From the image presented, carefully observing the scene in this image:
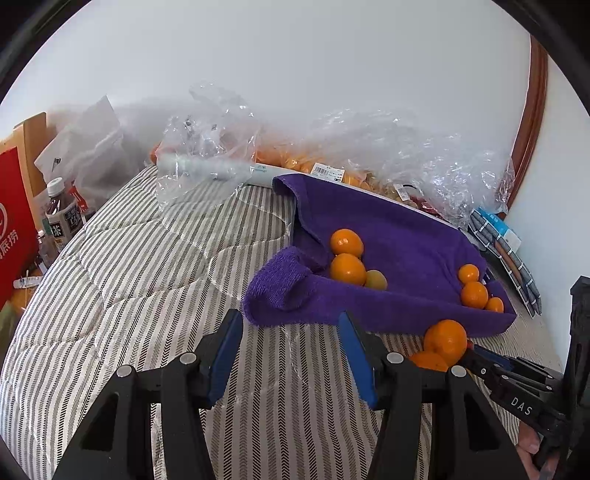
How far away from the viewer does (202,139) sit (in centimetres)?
25.9

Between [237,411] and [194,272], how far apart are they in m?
0.12

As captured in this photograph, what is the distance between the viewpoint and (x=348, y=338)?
0.324ft

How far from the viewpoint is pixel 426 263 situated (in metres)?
0.27

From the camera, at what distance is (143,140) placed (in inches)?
15.47

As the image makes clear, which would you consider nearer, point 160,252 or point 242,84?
point 160,252

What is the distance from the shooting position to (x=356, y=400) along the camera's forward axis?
12.9 cm

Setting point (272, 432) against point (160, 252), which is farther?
point (160, 252)

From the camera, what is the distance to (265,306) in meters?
0.16

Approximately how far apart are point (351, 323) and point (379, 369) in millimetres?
33

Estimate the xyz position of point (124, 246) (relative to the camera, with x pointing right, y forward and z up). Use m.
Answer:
(-0.166, 0.181, 0.010)

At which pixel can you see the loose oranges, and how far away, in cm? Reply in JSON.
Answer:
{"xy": [444, 342], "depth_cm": 14.5}

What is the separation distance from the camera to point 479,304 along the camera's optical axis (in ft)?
0.67

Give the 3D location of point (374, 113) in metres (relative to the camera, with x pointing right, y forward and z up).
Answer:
(0.174, 0.387, 0.300)

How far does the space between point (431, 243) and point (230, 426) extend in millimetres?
357

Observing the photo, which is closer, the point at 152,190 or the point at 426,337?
the point at 426,337

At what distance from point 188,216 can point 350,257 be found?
0.596 ft

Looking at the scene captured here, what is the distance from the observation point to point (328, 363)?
0.490 ft

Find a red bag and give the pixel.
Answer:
(15,229)
